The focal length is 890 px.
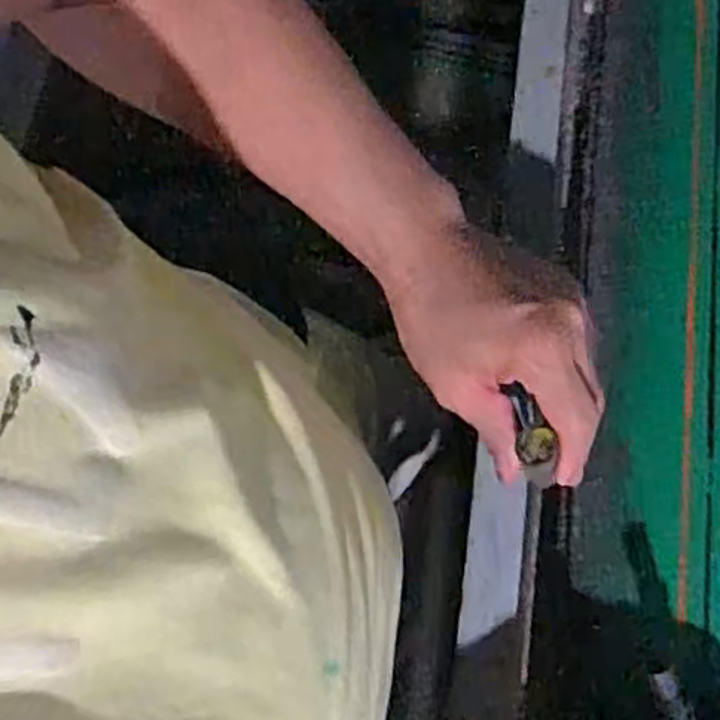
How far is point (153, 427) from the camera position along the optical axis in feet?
0.94

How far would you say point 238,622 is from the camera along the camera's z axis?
1.043 feet

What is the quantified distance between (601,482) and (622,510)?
20 mm

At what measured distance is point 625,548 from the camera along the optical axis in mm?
517

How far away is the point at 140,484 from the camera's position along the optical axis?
0.937ft

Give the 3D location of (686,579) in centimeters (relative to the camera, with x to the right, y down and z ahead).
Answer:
(18.7, 12.4, 50.2)

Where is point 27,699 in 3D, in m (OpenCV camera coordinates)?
(-0.085, 0.087, 0.261)

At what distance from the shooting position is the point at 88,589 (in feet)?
0.89

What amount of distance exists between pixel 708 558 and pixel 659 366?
117 mm

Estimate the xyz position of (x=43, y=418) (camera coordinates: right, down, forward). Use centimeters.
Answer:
(-8.0, 1.4, 24.8)

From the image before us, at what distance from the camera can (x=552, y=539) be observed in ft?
1.73

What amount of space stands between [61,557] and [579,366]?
262mm

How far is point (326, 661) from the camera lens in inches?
14.13

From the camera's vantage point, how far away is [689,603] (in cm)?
49.8

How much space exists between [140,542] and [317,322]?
380 mm

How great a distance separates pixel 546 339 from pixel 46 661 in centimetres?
25.0

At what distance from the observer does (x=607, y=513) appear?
1.726 feet
